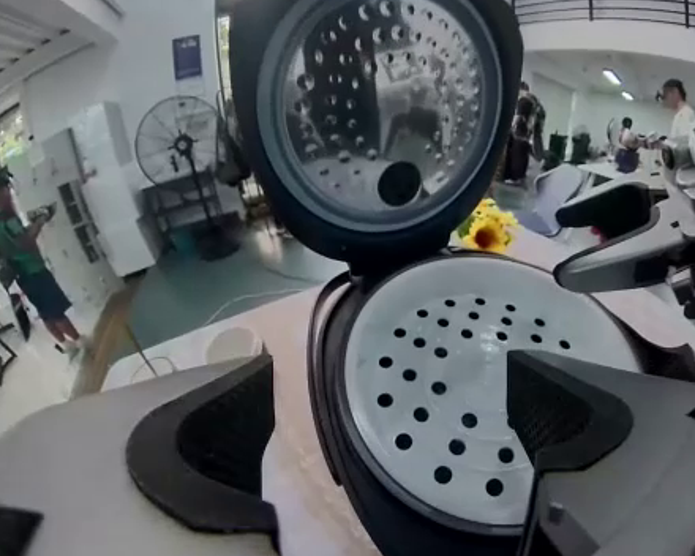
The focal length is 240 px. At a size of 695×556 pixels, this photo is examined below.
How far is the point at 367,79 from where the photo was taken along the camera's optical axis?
0.140 meters

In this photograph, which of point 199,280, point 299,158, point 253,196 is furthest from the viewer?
point 253,196

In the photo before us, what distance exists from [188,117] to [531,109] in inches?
159.62

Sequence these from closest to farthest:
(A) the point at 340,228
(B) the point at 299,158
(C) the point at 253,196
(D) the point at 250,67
(D) the point at 250,67
(B) the point at 299,158
(A) the point at 340,228
(C) the point at 253,196

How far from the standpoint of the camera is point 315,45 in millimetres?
115

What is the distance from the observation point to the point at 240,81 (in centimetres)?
11.7

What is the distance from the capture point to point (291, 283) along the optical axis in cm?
183.7

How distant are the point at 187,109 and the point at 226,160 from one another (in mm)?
701

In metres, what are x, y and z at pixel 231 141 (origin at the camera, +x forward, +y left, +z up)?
(2.145, 1.237, 1.334)

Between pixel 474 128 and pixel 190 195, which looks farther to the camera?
pixel 190 195

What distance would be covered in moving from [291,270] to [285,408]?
1682mm

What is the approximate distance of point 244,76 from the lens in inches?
4.53

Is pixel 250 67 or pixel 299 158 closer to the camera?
pixel 250 67

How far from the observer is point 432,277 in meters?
0.223

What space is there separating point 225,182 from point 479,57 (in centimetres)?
269.3

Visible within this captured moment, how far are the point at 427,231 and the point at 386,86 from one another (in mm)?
146

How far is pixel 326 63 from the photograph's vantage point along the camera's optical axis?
0.126 meters

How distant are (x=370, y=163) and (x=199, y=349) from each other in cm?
44.6

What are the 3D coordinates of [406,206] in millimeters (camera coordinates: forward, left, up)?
(224, -58, 71)

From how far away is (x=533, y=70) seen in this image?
290.3 centimetres

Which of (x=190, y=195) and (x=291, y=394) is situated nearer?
(x=291, y=394)

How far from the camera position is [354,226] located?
8.26 inches

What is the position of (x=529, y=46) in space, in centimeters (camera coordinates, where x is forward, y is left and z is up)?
(211.1, -291.6, 384.1)
